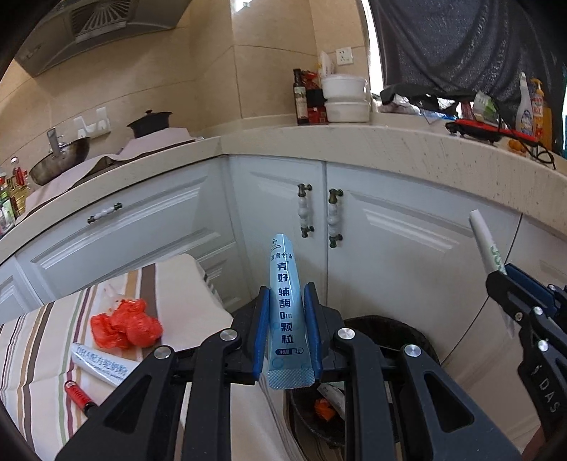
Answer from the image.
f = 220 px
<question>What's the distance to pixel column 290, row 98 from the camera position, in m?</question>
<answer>Approximately 0.805 m.</answer>
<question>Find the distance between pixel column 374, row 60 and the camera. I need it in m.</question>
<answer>Somewhere near 0.676 m.</answer>
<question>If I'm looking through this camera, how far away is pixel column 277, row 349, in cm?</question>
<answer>The depth is 9.2 cm.</answer>
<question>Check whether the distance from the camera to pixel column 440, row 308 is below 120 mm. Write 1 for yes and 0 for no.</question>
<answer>0</answer>
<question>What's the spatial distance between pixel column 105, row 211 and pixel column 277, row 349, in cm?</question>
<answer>That's roughly 60.5 cm.</answer>
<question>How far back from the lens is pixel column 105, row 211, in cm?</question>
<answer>It's roughly 44.6 cm from the lens.</answer>
